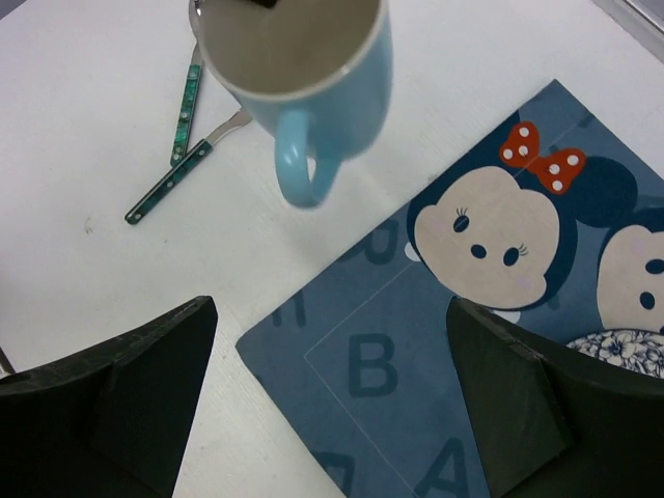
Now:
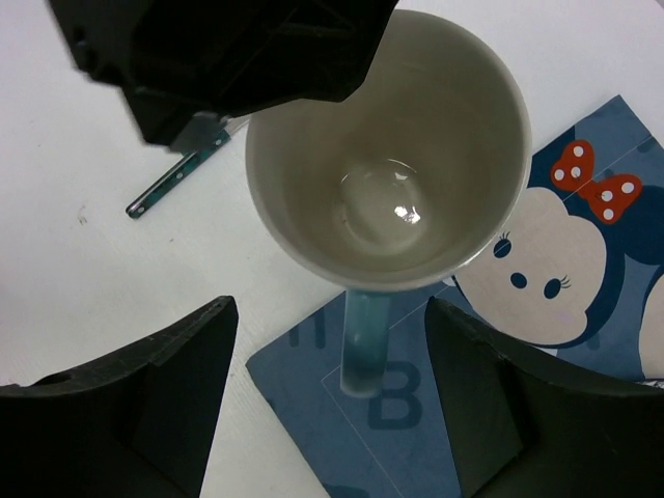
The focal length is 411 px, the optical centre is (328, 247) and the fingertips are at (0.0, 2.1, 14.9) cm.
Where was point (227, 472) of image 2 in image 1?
[224, 446]
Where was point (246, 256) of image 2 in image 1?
[231, 250]
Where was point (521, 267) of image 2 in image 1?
[480, 239]
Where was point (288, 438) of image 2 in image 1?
[277, 410]
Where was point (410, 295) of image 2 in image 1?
[381, 272]
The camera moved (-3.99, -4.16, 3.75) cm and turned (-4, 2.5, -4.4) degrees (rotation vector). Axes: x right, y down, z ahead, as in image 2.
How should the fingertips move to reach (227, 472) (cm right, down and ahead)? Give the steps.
Same point in image 1: (224, 446)
Lens distortion: small
With the camera's turn undone = (224, 446) rotated by (4, -2.5, 4.4) degrees = (194, 405)
Disparity in y = 405 - 472 = -67 px
Pixels from centre = 405 - 247 = 158 px
Depth = (focal length × move down - pixels from centre × move ahead) / disparity = (411 × (-4.16) - 158 × 3.75) / (-67) = (-1709.76 - 592.5) / (-67) = -2302.26 / (-67) = 34.4 cm
Right of the camera ≈ -8.5 cm
Down from the camera ≈ 19.2 cm
Offset = (right, down, depth) - fingertips = (-8.5, 19.2, 34.4) - (0.0, 2.1, 14.9) = (-8.5, 17.1, 19.5) cm
If I closed now, would that point be between the fingertips? no
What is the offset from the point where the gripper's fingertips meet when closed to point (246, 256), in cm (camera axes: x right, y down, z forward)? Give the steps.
Same point in image 1: (231, 250)
Lens distortion: small
With the camera's turn undone = (231, 250) rotated by (4, -2.5, 4.4) degrees = (213, 213)
Disparity in y = 213 - 256 = -43 px
Pixels from centre = 213 - 247 = -34 px
Depth = (focal length × move down - pixels from centre × move ahead) / disparity = (411 × (-4.16) - (-34) × 3.75) / (-43) = (-1709.76 - (-127.5)) / (-43) = -1582.26 / (-43) = 36.8 cm
Right of the camera = (x - centre x) × depth / focal length = (246 - 328) × 36.8 / 411 = -7.3 cm
Down from the camera = (y - centre y) × depth / focal length = (256 - 247) × 36.8 / 411 = 0.8 cm
Offset = (right, down, depth) - fingertips = (-7.3, 0.8, 36.8) - (0.0, 2.1, 14.9) = (-7.3, -1.3, 21.9) cm
If I closed now, would that point be between the fingertips? no
